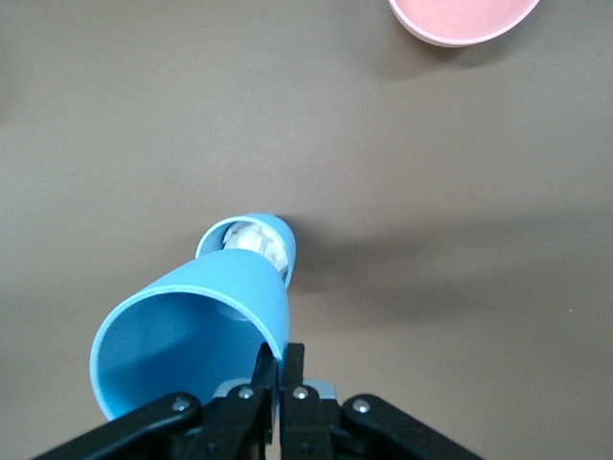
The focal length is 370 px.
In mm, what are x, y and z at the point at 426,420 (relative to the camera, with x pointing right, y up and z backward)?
(134, -214, -418)

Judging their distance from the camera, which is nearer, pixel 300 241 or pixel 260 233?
pixel 260 233

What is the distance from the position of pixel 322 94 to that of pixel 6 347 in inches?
19.03

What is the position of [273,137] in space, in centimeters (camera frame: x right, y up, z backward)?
(-3.6, 9.6, -38.0)

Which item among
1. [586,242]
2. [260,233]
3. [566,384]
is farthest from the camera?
[566,384]

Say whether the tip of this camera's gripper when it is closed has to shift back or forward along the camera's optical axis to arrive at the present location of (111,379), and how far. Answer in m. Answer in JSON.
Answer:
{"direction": "back", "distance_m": 0.019}

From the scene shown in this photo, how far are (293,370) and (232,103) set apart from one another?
1.026 ft

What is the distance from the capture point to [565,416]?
40.2 cm

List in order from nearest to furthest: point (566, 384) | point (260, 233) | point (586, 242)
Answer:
point (260, 233) < point (586, 242) < point (566, 384)

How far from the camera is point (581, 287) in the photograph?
0.38 m

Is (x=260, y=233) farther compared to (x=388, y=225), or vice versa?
(x=388, y=225)

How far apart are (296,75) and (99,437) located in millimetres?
346

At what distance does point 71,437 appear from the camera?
1.526 ft

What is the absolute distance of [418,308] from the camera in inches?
15.60

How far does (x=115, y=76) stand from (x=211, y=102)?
10.6 centimetres

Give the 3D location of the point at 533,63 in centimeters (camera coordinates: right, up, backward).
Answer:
(21.2, 15.8, -34.7)

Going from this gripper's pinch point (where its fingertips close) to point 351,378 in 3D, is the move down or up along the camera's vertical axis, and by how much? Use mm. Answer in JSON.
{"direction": "down", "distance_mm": 106}

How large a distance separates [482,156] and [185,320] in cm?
31.3

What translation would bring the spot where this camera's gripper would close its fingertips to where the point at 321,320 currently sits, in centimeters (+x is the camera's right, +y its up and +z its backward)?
(2.4, -3.8, -24.5)

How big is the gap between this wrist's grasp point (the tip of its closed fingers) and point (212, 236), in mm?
176

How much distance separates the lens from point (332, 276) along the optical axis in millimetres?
399

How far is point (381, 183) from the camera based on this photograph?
0.38 metres

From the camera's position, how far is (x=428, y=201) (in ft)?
1.24

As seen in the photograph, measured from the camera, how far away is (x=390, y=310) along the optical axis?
0.40 meters

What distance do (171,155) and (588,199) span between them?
0.43 m

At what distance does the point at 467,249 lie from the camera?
1.251 ft
